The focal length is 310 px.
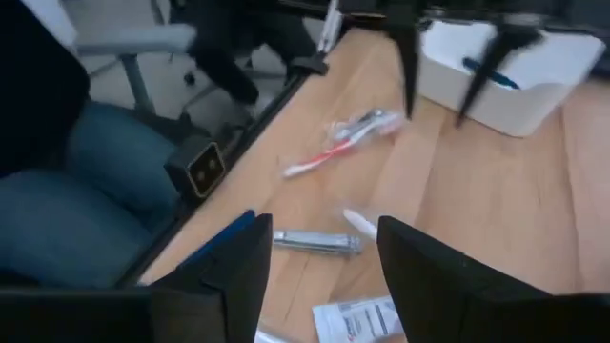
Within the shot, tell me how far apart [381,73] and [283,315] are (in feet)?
1.21

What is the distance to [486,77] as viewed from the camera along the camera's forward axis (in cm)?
22.7

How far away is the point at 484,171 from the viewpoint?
13.05 inches

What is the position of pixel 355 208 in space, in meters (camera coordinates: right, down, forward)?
(0.052, 0.033, 0.302)

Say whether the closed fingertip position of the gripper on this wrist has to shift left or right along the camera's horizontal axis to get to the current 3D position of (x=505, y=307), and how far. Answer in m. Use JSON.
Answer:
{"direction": "right", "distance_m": 0.022}

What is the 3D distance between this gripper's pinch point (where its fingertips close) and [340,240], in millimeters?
164

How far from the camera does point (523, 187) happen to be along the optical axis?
316 millimetres

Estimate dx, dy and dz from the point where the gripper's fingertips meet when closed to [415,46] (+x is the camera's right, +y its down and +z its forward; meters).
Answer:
(0.075, -0.116, 0.125)

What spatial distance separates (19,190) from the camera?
0.40m

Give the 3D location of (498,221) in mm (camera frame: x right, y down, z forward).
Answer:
(186, 45, 290)

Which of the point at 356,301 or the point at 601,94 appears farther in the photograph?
the point at 601,94

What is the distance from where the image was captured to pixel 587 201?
304mm

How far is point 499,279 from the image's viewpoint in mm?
62

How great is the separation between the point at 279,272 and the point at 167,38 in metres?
0.60

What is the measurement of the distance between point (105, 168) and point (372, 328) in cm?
43.2

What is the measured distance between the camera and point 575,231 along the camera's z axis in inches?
11.11

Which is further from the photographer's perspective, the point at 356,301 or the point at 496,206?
the point at 496,206

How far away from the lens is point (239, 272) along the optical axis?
2.68 inches

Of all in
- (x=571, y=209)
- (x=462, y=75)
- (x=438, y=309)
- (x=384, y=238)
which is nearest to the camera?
(x=438, y=309)

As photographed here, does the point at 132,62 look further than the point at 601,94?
Yes

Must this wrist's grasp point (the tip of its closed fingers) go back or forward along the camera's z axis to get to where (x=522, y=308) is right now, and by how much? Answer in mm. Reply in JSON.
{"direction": "back", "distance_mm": 64}

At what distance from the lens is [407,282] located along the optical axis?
0.08 metres

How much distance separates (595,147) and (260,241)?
44.5cm

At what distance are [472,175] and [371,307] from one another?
190mm

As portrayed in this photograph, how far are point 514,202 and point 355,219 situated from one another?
0.16 m

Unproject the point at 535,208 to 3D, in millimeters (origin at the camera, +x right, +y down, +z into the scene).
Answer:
(228, 33, 299)

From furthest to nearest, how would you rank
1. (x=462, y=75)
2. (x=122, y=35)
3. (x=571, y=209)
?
(x=122, y=35) > (x=462, y=75) > (x=571, y=209)
